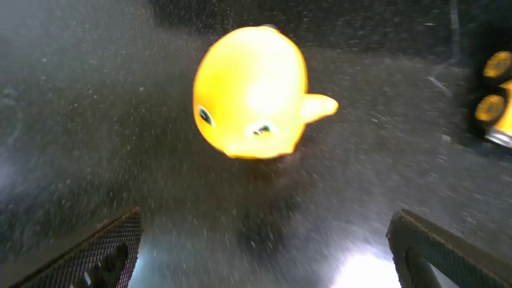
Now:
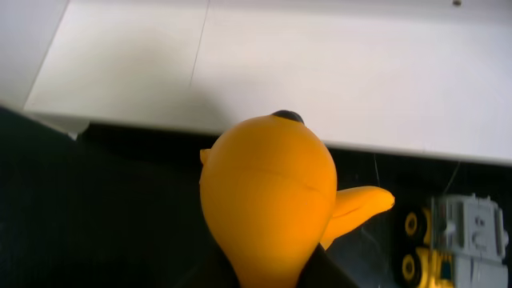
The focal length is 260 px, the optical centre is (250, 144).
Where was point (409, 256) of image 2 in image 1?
[491, 97]
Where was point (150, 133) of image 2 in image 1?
out of view
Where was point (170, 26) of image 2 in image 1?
out of view
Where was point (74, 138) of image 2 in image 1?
out of view
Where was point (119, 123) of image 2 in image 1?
out of view
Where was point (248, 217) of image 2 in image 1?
moved
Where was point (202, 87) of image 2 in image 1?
out of view
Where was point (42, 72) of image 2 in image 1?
out of view
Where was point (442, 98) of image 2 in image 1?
out of view
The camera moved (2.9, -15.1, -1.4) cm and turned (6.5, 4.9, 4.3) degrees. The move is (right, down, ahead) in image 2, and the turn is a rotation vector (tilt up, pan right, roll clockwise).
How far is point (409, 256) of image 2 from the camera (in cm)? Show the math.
In image 1: (491, 97)
Lens distortion: small
Without the rotation = (491, 97) rotated by (-6.5, -4.9, -4.3) degrees = (446, 114)
Parallax in y = 114 - 256 = -142 px
Pixels from centre = 114 - 144 = -30 px
Depth = (focal length * move down - pixels from centre * move ahead) / parallax = (260 * (-15.1) - (-30) * (-1.4)) / (-142) = (-3926 - 42) / (-142) = -3968 / (-142) = 27.9 cm
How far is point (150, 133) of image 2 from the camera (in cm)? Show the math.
In image 1: out of view, so can't triangulate
Depth by eye: about 34.1 cm
